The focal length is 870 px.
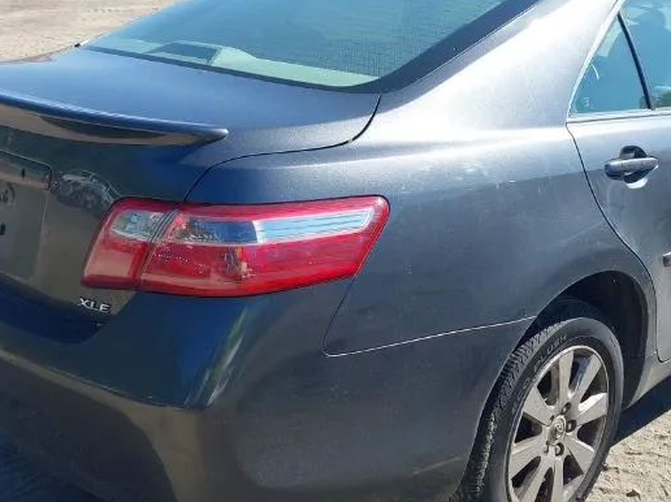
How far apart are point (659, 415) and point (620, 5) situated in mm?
1654

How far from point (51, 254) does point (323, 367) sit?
2.33 ft

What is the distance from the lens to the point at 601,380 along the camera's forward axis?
106 inches

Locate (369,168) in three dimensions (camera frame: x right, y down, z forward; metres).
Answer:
(0.08, -0.19, 1.99)

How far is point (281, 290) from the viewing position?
73.2 inches

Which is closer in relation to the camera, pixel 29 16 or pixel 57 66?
pixel 57 66

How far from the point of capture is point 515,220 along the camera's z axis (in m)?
2.21

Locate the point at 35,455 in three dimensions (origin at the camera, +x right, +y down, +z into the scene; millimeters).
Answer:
(-740, 506, 2238)

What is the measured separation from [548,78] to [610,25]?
443 millimetres

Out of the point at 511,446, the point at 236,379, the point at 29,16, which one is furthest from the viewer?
the point at 29,16

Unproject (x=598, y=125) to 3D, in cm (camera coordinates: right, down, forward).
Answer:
(79, -38, 254)

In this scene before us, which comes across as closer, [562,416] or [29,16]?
[562,416]

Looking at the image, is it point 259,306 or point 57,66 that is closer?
point 259,306

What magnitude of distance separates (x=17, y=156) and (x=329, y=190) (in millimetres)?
811

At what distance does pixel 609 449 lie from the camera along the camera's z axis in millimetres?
2972

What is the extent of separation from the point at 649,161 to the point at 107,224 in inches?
64.0

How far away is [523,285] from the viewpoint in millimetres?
2231

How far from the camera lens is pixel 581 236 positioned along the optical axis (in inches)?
93.5

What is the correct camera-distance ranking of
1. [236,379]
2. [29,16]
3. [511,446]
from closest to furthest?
[236,379] → [511,446] → [29,16]

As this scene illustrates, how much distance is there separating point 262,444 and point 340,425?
191 millimetres

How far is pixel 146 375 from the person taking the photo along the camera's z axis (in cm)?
188

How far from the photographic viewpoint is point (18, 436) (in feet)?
7.38

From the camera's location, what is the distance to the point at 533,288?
2.26m
